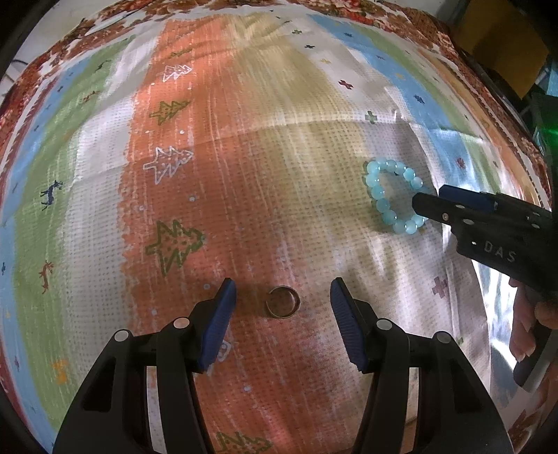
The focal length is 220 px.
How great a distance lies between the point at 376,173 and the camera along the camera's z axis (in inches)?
6.42

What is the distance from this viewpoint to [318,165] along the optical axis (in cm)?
15.9

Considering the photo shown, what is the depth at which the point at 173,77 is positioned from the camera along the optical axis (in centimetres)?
17.4

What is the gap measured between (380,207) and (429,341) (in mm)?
111

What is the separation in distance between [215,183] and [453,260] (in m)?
0.218

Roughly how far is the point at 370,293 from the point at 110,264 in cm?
18.2

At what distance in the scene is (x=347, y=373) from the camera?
0.114m

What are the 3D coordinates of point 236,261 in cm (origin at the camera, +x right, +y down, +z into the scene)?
(-2.9, 1.9, 13.0)

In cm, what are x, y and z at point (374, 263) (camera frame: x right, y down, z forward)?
(6.5, 2.3, 14.2)

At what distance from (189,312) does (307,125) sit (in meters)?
0.169

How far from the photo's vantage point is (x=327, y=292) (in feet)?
0.430

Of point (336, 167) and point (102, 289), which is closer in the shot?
point (102, 289)

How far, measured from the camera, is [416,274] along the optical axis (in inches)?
5.72

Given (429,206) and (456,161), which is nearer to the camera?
(429,206)

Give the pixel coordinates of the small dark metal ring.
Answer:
(281, 302)

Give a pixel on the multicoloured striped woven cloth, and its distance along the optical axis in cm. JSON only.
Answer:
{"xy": [243, 157], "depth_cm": 15.3}

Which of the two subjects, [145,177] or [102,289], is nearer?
[102,289]

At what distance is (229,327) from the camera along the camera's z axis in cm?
11.5

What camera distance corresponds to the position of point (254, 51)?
20.8 centimetres
